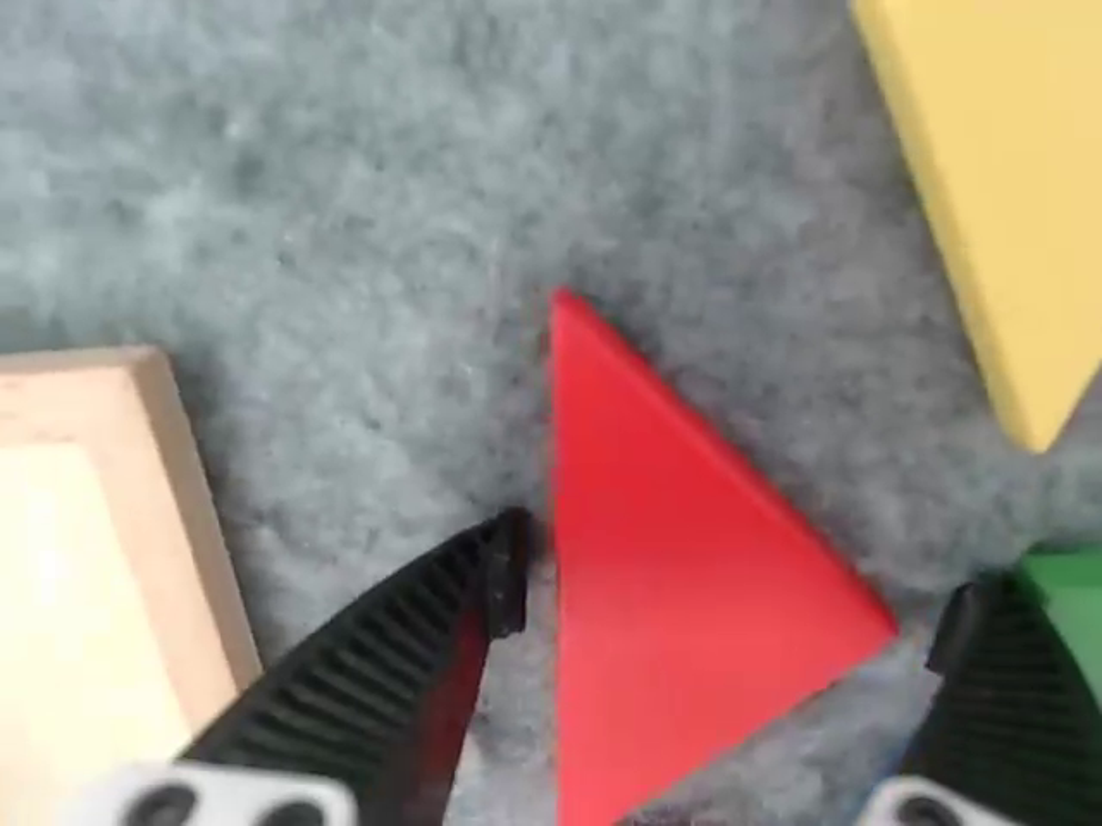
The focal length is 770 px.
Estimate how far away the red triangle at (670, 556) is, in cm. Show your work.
Physical size ≈ 3.9 cm
Endpoints: (559, 558), (834, 554)
Apparent size = sqrt((834 - 559)^2 + (558 - 554)^2) = 275 px
Distance from the camera = focal length * physical size / apparent size = 770 * 3.9 / 275 = 10.9 cm
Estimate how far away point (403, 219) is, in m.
0.099
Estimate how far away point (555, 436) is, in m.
0.105
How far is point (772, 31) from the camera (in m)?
0.090
